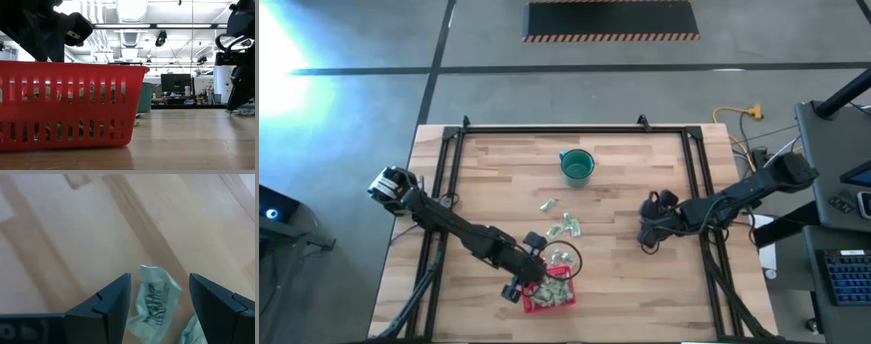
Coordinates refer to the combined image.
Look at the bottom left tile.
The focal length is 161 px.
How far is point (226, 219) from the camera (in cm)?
14.4
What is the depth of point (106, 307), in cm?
6.2
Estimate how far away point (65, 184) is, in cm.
12.6
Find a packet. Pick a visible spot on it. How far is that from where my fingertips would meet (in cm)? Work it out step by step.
Where the fingertips would meet: pixel (163, 282), depth ≈ 10.9 cm
Packet: pixel (152, 300), depth ≈ 11.7 cm
Forward = object depth − fingertip depth = 11.7 − 10.9 = 0.8 cm
Right of the fingertips ≈ -0.8 cm
Down from the fingertips ≈ 1.4 cm
Distance = √(forward² + right² + down²) = √(0.8² + (-0.8)² + 1.4²) = 1.8 cm
